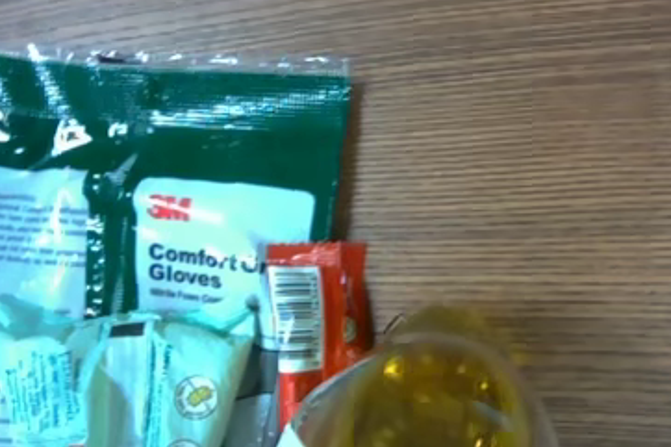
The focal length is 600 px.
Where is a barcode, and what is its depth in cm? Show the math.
Location: (295, 290)
Endpoints: (292, 267), (304, 370)
Span in the image = sqrt((304 - 292)^2 + (370 - 267)^2) = 104 px
Actual span ≈ 3.2 cm
Distance = focal length * actual span / span in the image = 600 * 3.2 / 104 = 18.5 cm
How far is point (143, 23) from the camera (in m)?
0.216
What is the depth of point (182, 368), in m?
0.180
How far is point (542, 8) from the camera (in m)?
0.193
